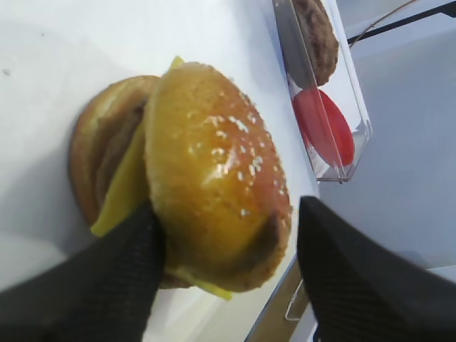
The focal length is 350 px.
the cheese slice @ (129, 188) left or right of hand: Left.
